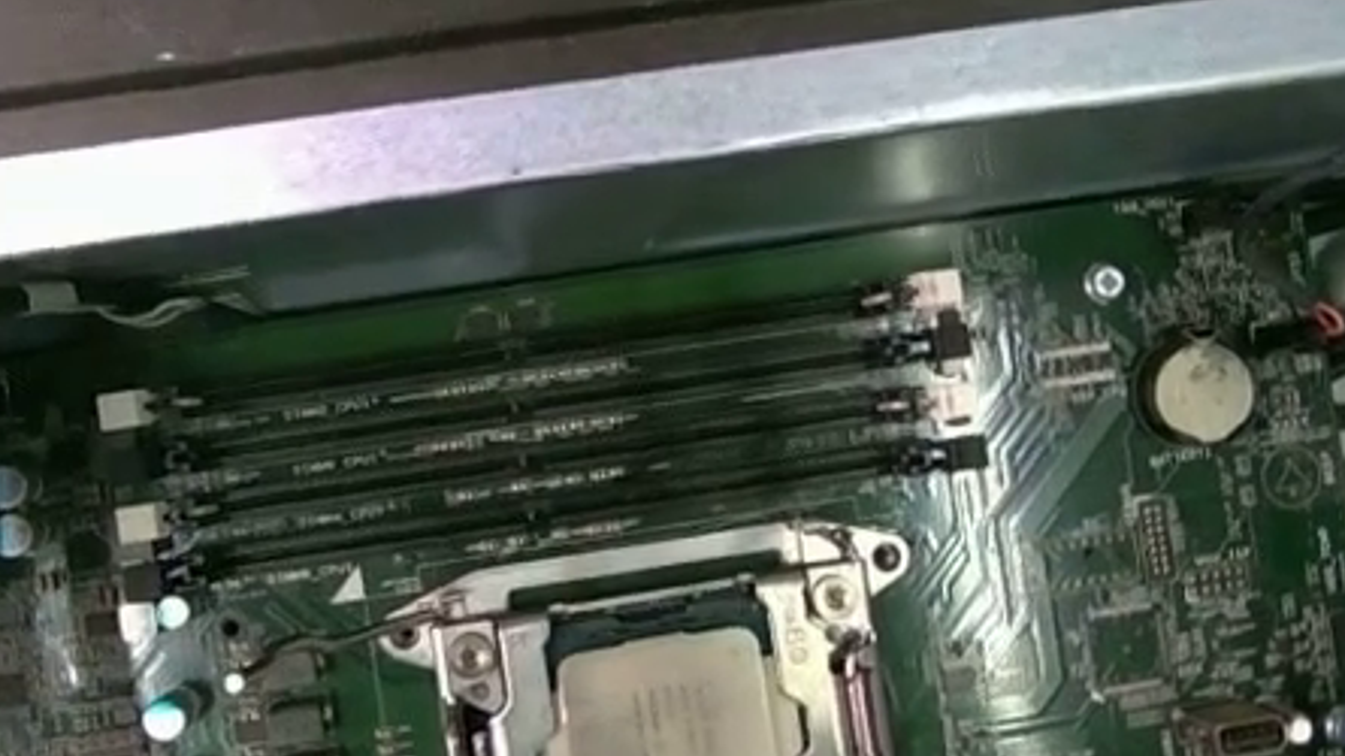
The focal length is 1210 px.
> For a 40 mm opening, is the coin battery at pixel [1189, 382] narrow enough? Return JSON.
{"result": true}
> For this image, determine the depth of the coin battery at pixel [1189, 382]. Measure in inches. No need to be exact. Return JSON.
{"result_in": 9}
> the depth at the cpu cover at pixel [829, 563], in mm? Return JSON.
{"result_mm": 229}
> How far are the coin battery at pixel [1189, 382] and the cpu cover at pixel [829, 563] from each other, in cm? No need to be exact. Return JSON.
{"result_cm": 8}
